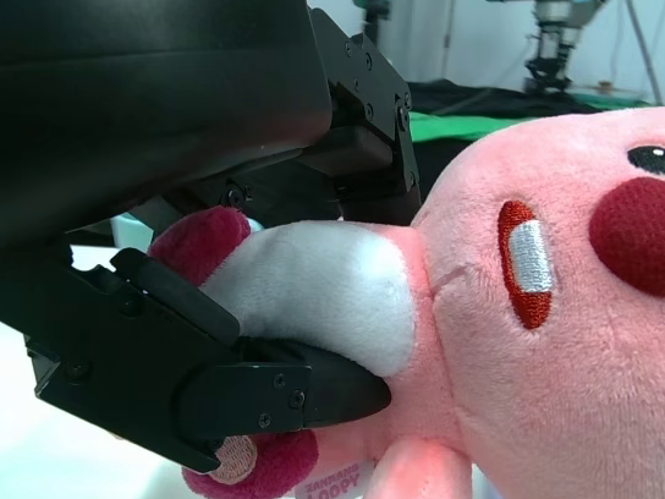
The depth of the doll @ (554, 338) is 86 mm.
By my estimate, point (551, 472) is 87 mm from the camera.
For point (256, 469) versus point (605, 427), the deeper object is point (256, 469).
Along the camera's viewing axis, point (444, 257) is 98 mm out.
